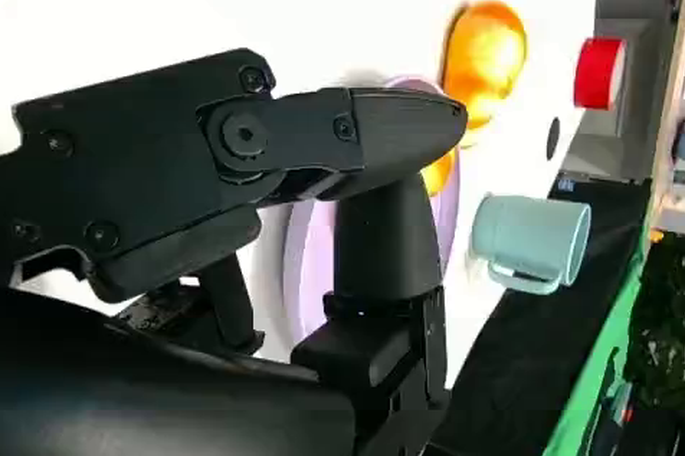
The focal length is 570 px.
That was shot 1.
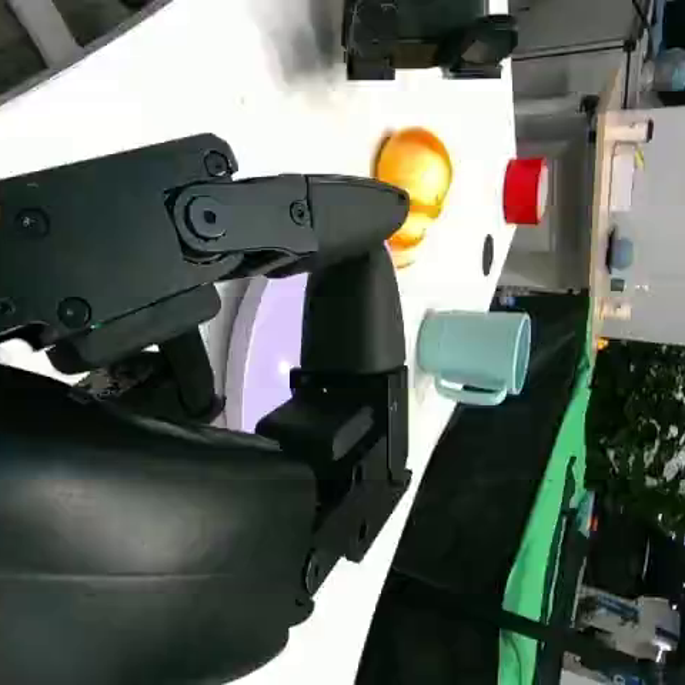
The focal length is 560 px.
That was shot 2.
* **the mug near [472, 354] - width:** 11.4 cm.
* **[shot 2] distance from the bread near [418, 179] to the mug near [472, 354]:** 18.5 cm.
